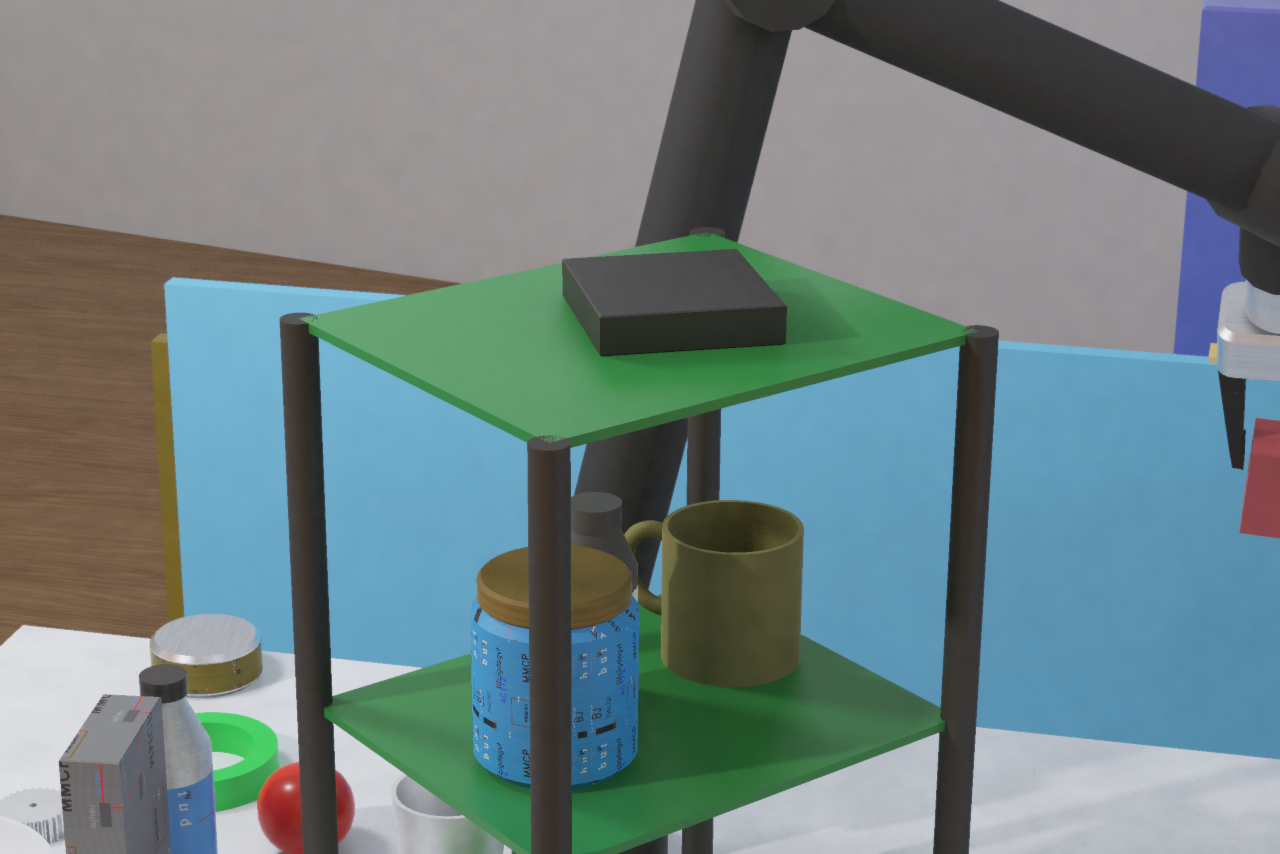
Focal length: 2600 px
nearer the camera, the surface at <22, 713> or the mug @ <727, 593>: mug @ <727, 593>
depth difference (the can @ <210, 652> farther than the jar @ <591, 667>) (meters): 0.63
the gear @ <36, 811> camera depth (meters): 1.78
farther from viewpoint the surface at <293, 303> vs the surface at <439, 13>: surface at <439, 13>
